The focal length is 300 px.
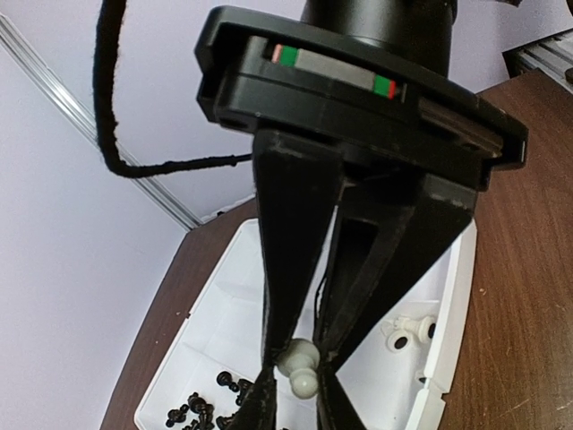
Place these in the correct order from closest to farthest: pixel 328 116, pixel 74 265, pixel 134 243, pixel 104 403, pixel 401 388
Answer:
pixel 328 116 → pixel 401 388 → pixel 104 403 → pixel 74 265 → pixel 134 243

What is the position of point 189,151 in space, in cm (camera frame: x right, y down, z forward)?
(-20.7, -14.1, 55.7)

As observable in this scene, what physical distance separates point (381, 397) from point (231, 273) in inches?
9.25

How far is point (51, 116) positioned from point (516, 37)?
0.850 m

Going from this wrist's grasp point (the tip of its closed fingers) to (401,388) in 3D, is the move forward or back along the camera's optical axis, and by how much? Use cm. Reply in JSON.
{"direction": "forward", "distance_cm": 7.1}

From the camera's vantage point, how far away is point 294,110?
0.063 meters

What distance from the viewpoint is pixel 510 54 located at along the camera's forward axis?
31.3cm

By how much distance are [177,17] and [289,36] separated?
439 millimetres

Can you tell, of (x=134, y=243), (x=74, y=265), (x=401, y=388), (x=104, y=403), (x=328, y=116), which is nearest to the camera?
(x=328, y=116)

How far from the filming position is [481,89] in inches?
14.31

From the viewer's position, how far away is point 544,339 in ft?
0.411

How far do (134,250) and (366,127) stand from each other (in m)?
0.608

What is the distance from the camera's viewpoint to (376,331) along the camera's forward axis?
0.676 feet

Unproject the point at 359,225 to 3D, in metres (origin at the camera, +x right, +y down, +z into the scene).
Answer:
(0.025, 0.001, 0.116)

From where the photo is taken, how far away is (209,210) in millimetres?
674

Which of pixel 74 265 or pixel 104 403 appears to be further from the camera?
pixel 74 265

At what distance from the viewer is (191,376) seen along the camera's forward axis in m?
0.296

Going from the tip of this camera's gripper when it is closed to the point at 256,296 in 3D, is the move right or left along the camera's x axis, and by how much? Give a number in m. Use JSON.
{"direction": "left", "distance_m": 0.042}

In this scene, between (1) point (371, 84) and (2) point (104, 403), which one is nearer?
(1) point (371, 84)

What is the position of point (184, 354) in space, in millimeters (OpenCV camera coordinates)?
(-122, 145, 299)

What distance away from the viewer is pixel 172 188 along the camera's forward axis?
2.120 ft

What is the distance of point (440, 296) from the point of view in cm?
19.0

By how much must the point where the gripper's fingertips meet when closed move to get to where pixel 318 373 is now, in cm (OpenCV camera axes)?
(0.7, -0.5, -0.3)

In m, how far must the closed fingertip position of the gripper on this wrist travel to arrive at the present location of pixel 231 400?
0.192

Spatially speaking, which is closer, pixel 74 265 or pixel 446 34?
pixel 446 34

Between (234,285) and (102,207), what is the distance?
0.378 meters

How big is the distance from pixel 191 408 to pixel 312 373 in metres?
0.231
